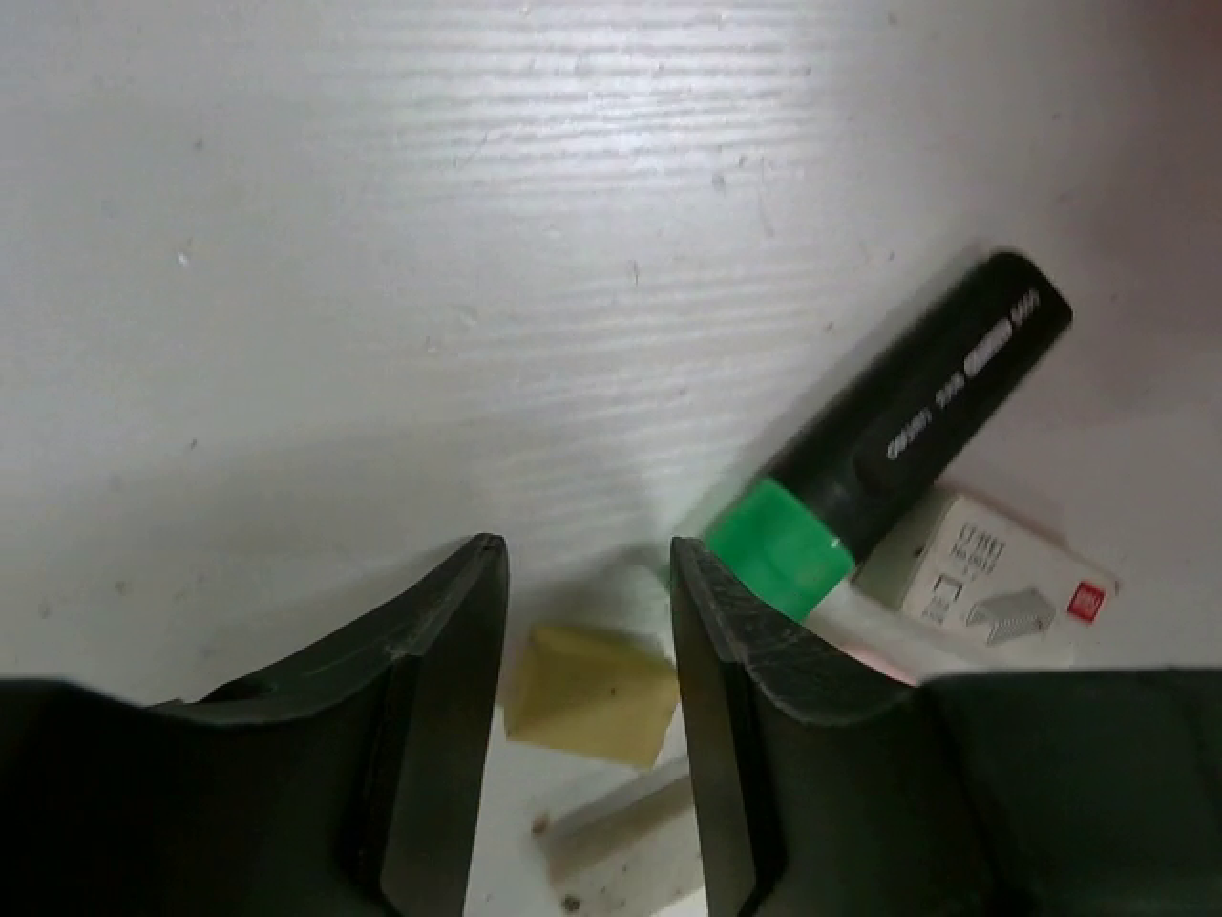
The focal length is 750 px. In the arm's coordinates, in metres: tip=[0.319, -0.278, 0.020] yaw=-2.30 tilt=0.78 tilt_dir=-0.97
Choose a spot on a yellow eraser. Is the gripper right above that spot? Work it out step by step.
Yellow eraser: pixel (590, 694)
Where the gripper would land: (579, 541)
Offset right in the image ≈ 0.001 m
Offset up in the image ≈ -0.031 m
Image right, in the arm's axes = (cos(yaw), sin(yaw)) = (cos(-2.30), sin(-2.30)) = (-0.666, -0.746)
Image up, in the arm's axes = (-sin(yaw), cos(yaw)) = (0.746, -0.666)
Move = offset right × image right + offset up × image up = 0.001 × (-0.666, -0.746) + (-0.031) × (0.746, -0.666) = (-0.024, 0.020) m
Target = tip + move = (0.319, -0.278) + (-0.024, 0.020) = (0.295, -0.258) m
Length of the move = √((-0.024)² + 0.020²) = 0.031 m
Lined up (within 0.02 m)? 0.031 ≥ 0.02, so no
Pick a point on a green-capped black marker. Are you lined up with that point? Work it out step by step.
Green-capped black marker: pixel (881, 446)
Where the gripper would land: (579, 541)
Offset right in the image ≈ 0.061 m
Offset up in the image ≈ 0.020 m
Image right, in the arm's axes = (cos(yaw), sin(yaw)) = (cos(-2.30), sin(-2.30)) = (-0.666, -0.746)
Image up, in the arm's axes = (-sin(yaw), cos(yaw)) = (0.746, -0.666)
Move = offset right × image right + offset up × image up = 0.061 × (-0.666, -0.746) + 0.020 × (0.746, -0.666) = (-0.026, -0.059) m
Target = tip + move = (0.319, -0.278) + (-0.026, -0.059) = (0.293, -0.337) m
Length of the move = √((-0.026)² + (-0.059)²) = 0.064 m
Lined up (within 0.02 m)? 0.064 ≥ 0.02, so no
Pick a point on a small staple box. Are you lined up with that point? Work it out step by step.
Small staple box: pixel (986, 579)
Where the gripper would land: (579, 541)
Offset right in the image ≈ 0.089 m
Offset up in the image ≈ -0.011 m
Image right, in the arm's axes = (cos(yaw), sin(yaw)) = (cos(-2.30), sin(-2.30)) = (-0.666, -0.746)
Image up, in the arm's axes = (-sin(yaw), cos(yaw)) = (0.746, -0.666)
Move = offset right × image right + offset up × image up = 0.089 × (-0.666, -0.746) + (-0.011) × (0.746, -0.666) = (-0.067, -0.059) m
Target = tip + move = (0.319, -0.278) + (-0.067, -0.059) = (0.252, -0.337) m
Length of the move = √((-0.067)² + (-0.059)²) = 0.089 m
Lined up (within 0.02 m)? 0.089 ≥ 0.02, so no
